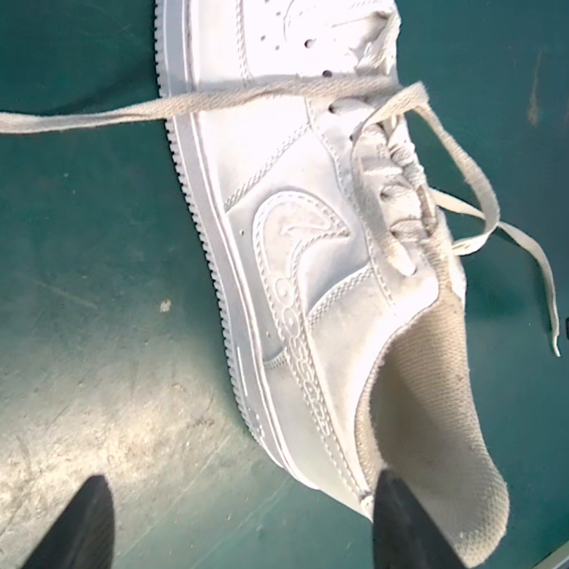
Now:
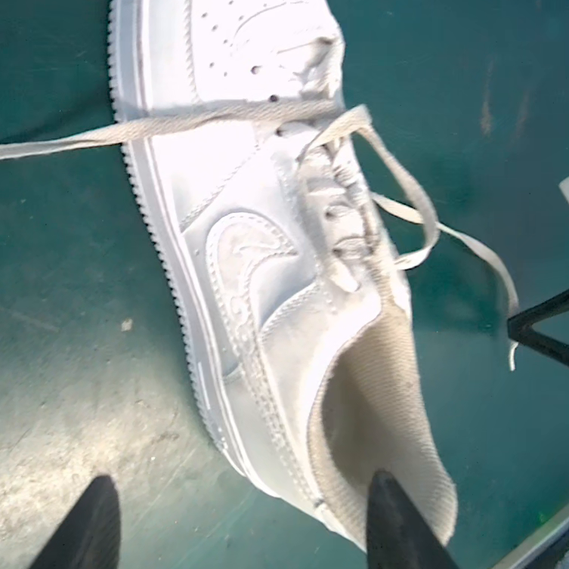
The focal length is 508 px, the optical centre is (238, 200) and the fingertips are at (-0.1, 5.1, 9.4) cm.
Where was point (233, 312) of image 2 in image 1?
[279, 294]
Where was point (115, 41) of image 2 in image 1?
[163, 14]
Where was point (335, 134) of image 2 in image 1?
[392, 112]
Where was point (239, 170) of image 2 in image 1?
[289, 148]
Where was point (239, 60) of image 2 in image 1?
[292, 33]
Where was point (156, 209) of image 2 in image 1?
[199, 188]
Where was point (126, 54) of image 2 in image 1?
[174, 27]
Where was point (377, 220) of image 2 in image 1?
[435, 202]
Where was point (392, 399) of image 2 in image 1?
[441, 392]
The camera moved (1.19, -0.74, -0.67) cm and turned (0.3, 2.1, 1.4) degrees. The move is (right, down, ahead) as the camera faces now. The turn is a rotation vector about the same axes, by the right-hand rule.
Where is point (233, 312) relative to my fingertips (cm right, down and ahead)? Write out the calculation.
Match in image 1: (279, 294)
Lens distortion: small
Corrected for the turn = (279, 294) rotated by (-0.3, -2.1, -1.4) degrees = (263, 296)
Shift in x = 263 - 233 = 30 px
Pixels from centre = 263 - 238 = 25 px
Depth = (focal length * move right - pixels from centre * move ahead) / shift = (508 * 1.19 - 25 * (-0.67)) / 30 = (604.52 - (-16.75)) / 30 = 621.27 / 30 = 20.7 cm
Right of the camera ~ -0.2 cm
Down from the camera ~ 4.2 cm
From the fingertips = (right, down, depth) - fingertips = (-0.2, 4.2, 20.7) - (-0.1, 5.1, 9.4) = (-0.1, -0.9, 11.3) cm
If I closed now, would that point be between the fingertips? no
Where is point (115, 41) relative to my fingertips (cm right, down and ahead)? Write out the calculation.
Match in image 1: (163, 14)
Lens distortion: small
Corrected for the turn = (163, 14) rotated by (-0.3, -2.1, -1.4) degrees = (140, 18)
Shift in x = 140 - 115 = 25 px
Pixels from centre = 140 - 238 = -98 px
Depth = (focal length * move right - pixels from centre * move ahead) / shift = (508 * 1.19 - (-98) * (-0.67)) / 25 = (604.52 - 65.66) / 25 = 538.86 / 25 = 21.6 cm
Right of the camera ~ -5.2 cm
Down from the camera ~ -6.3 cm
From the fingertips = (right, down, depth) - fingertips = (-5.2, -6.3, 21.6) - (-0.1, 5.1, 9.4) = (-5.1, -11.4, 12.2) cm
If I closed now, would that point be between the fingertips? no
